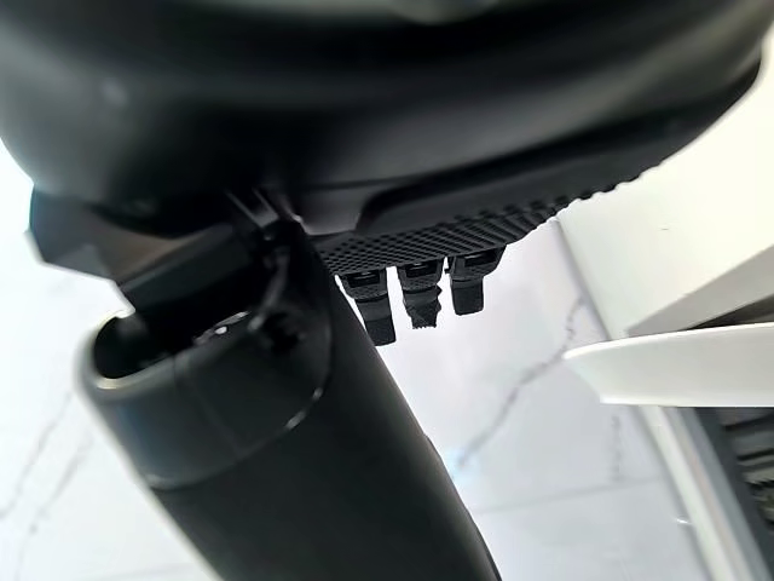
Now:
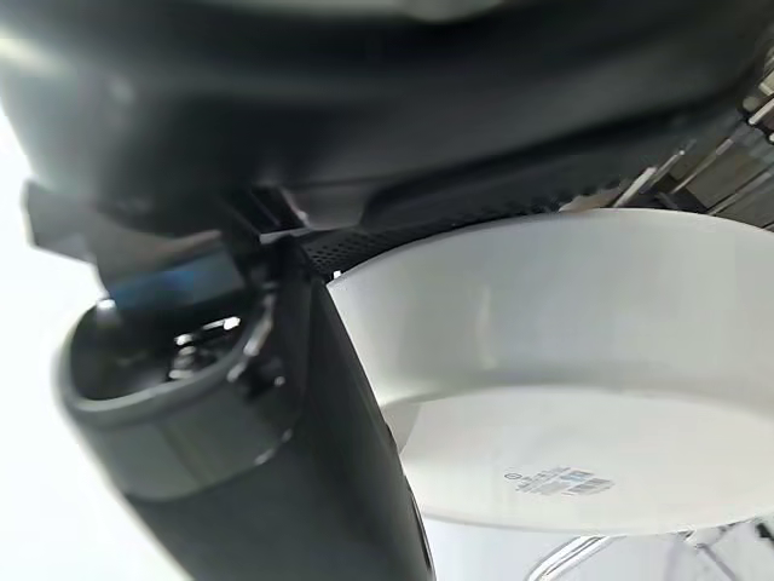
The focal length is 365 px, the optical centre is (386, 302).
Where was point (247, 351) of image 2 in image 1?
moved
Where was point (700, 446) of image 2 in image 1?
out of view
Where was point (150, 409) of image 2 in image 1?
moved
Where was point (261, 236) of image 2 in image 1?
moved
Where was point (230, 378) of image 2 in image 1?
moved
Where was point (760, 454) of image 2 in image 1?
out of view
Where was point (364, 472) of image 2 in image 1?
on the gripper
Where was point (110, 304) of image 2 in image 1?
on the gripper
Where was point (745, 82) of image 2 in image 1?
on the gripper
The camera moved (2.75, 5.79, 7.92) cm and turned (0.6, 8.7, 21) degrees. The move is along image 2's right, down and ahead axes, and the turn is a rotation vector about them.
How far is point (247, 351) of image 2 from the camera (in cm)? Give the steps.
In image 1: it moved, so can't triangulate
Depth ~ 4.9 cm
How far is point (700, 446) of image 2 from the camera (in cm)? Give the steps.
In image 1: out of view, so can't triangulate
Depth ~ 9.6 cm
